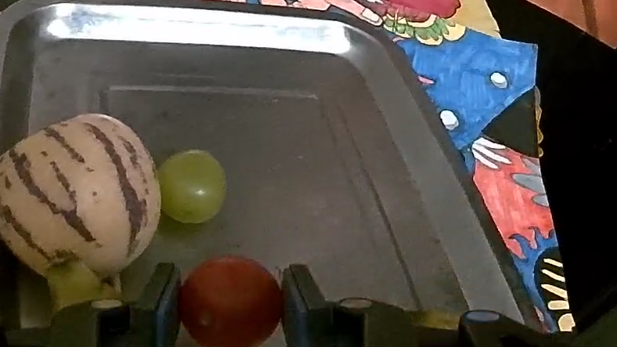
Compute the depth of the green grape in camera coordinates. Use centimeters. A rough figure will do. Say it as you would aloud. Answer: Twenty centimetres
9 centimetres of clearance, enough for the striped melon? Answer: Yes
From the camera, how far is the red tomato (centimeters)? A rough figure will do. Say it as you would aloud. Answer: Fourteen centimetres
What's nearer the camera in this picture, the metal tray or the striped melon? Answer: The striped melon
